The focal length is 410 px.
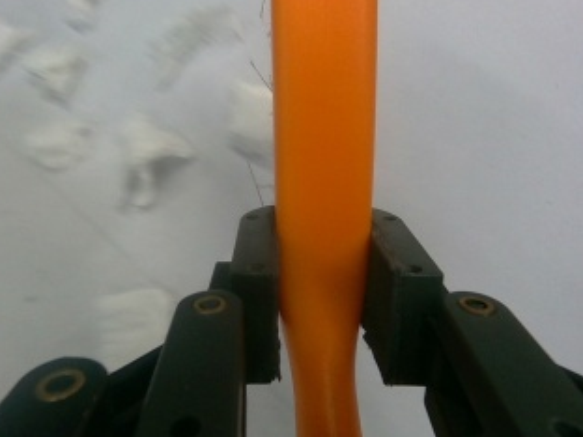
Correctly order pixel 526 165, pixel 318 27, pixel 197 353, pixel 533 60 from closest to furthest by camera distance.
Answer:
pixel 197 353 → pixel 318 27 → pixel 526 165 → pixel 533 60

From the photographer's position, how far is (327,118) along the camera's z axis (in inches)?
3.30

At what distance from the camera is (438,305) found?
75mm

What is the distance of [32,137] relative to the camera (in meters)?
0.23

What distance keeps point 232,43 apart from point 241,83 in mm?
31

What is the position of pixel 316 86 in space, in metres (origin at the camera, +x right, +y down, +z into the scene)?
(0.005, -0.027, 0.082)

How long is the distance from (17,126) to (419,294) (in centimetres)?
25.3

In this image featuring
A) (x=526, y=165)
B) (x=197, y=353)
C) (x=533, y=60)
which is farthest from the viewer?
(x=533, y=60)

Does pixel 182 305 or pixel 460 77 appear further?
pixel 460 77

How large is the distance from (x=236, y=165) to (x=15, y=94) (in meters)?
0.15

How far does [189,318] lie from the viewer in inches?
2.69

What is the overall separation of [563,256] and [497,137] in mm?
71

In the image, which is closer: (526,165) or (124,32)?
(526,165)

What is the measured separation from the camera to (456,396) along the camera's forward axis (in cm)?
6.7

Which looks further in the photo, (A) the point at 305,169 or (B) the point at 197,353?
(A) the point at 305,169

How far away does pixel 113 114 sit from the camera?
9.21 inches

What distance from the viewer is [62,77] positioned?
0.24 m

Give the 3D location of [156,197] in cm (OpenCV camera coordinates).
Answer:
(-7.3, -1.2, 21.5)

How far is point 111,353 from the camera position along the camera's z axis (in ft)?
0.61

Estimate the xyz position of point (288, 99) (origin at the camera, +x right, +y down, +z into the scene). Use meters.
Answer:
(-0.001, -0.024, 0.084)

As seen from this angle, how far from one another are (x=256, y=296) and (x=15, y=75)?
25.8cm

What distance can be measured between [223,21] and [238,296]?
0.751ft

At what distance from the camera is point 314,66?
3.21 inches
